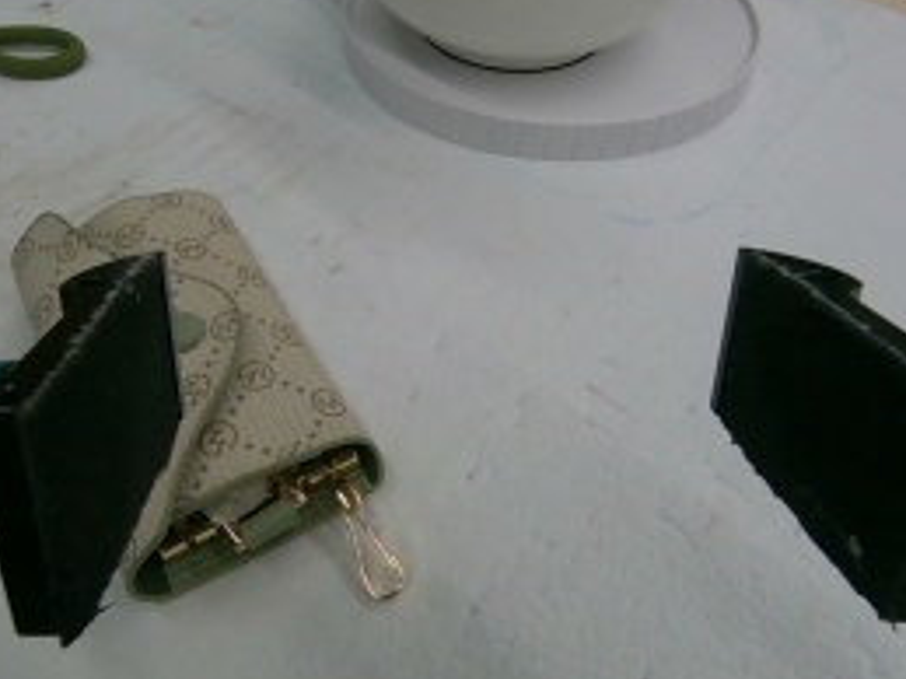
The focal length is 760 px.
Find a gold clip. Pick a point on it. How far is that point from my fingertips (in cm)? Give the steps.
Where the fingertips would meet: pixel (447, 383), depth ≈ 11.2 cm
Gold clip: pixel (348, 498), depth ≈ 17.8 cm
Forward = object depth − fingertip depth = 17.8 − 11.2 = 6.6 cm
Right of the fingertips ≈ -1.8 cm
Down from the fingertips ≈ 3.1 cm
Distance = √(forward² + right² + down²) = √(6.6² + (-1.8)² + 3.1²) = 7.5 cm
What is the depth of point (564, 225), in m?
0.25
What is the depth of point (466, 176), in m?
0.26
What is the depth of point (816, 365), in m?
0.09
